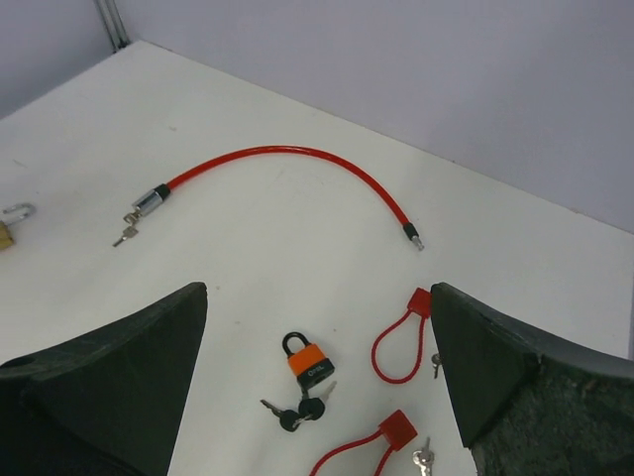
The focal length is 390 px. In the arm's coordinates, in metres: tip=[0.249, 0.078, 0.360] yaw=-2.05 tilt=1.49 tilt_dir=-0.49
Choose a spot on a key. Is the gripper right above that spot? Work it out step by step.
Key: at (311, 407)
Where the gripper would land: (304, 441)
Offset right in the image: about 0.007 m
Offset up in the image: about 0.034 m
Image right, in the arm's axes = (cos(yaw), sin(yaw)) = (cos(-2.05), sin(-2.05)) = (-0.461, -0.887)
Image up, in the arm's axes = (-sin(yaw), cos(yaw)) = (0.887, -0.461)
Move = offset right * image right + offset up * image up = 0.007 * (-0.461, -0.887) + 0.034 * (0.887, -0.461) = (0.027, -0.022) m
New position = tip + move = (0.249, 0.078) + (0.027, -0.022) = (0.276, 0.056) m
Distance to move = sqrt(0.027^2 + (-0.022)^2) = 0.035 m
Lined up (within 0.02 m)? 0.035 >= 0.02, so no
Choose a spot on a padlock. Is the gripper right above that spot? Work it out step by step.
Padlock: at (309, 364)
Where the gripper would land: (304, 441)
Offset right in the image: about 0.003 m
Offset up in the image: about 0.081 m
Image right, in the arm's axes = (cos(yaw), sin(yaw)) = (cos(-2.05), sin(-2.05)) = (-0.461, -0.887)
Image up, in the arm's axes = (-sin(yaw), cos(yaw)) = (0.887, -0.461)
Move = offset right * image right + offset up * image up = 0.003 * (-0.461, -0.887) + 0.081 * (0.887, -0.461) = (0.070, -0.040) m
New position = tip + move = (0.249, 0.078) + (0.070, -0.040) = (0.319, 0.038) m
Distance to move = sqrt(0.070^2 + (-0.040)^2) = 0.081 m
Lined up (within 0.02 m)? 0.081 >= 0.02, so no
